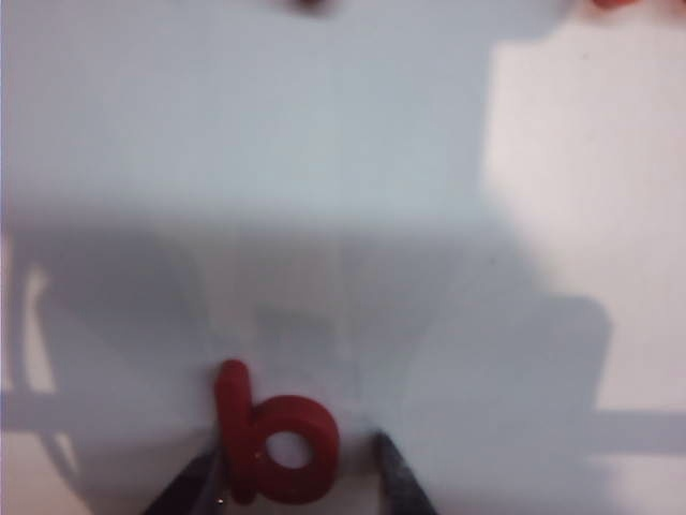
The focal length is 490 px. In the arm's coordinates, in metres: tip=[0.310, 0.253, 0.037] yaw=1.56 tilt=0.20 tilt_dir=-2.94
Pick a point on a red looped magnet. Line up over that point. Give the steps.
Red looped magnet: pixel (272, 441)
Spot straight below the gripper: (303, 445)
Offset right in the picture ≈ -0.005 m
Offset up in the picture ≈ 0.003 m
Picture right, in the arm's axes = (cos(yaw), sin(yaw)) = (cos(1.56), sin(1.56)) = (0.011, 1.000)
Picture up, in the arm's axes = (-sin(yaw), cos(yaw)) = (-1.000, 0.011)
Move = offset right × picture right + offset up × picture up = -0.005 × (0.011, 1.000) + 0.003 × (-1.000, 0.011) = (-0.003, -0.005) m
Goal = tip + move = (0.310, 0.253) + (-0.003, -0.005) = (0.307, 0.248) m
Distance to move = √((-0.003)² + (-0.005)²) = 0.006 m
Already lined up (within 0.02 m)? 0.006 < 0.02, so yes
